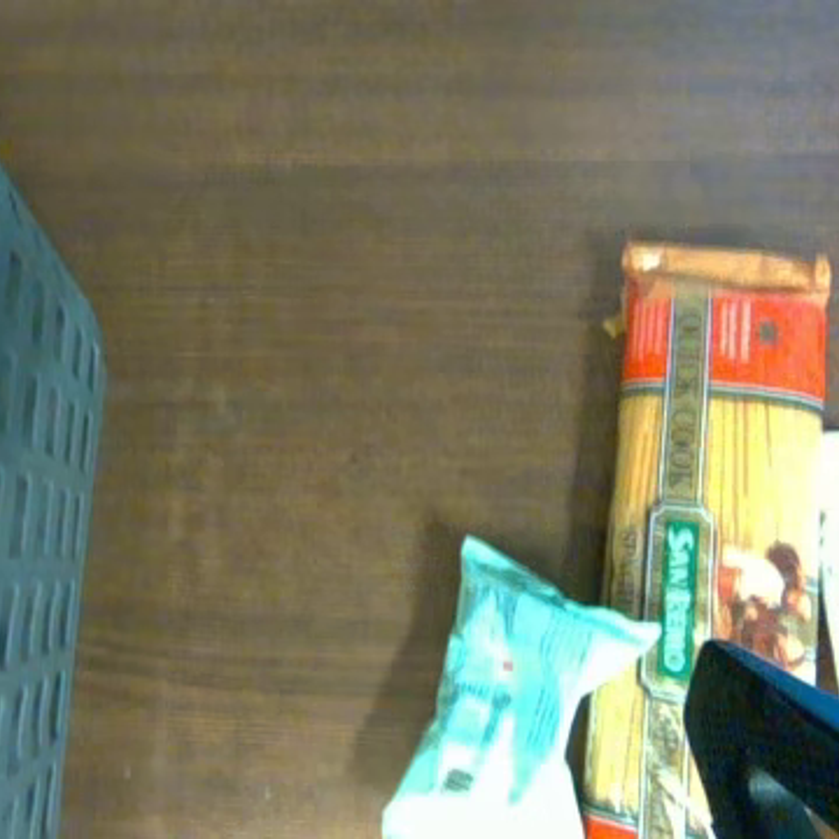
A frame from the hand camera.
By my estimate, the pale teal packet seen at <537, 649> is 31 centimetres from the camera.
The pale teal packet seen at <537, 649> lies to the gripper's right.
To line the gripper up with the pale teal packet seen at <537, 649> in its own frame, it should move 9 centimetres right and 15 centimetres down.
